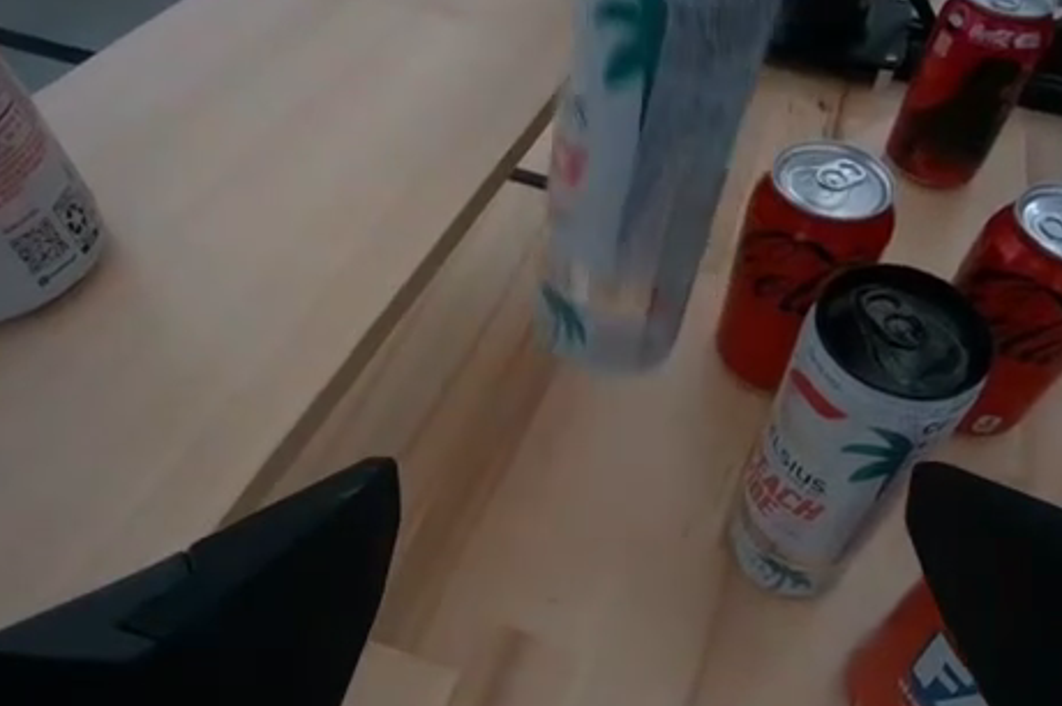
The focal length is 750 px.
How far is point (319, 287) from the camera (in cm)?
24.3
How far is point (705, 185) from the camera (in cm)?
23.4
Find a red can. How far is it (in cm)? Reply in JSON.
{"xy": [996, 17], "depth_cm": 43.1}
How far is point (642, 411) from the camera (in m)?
0.396
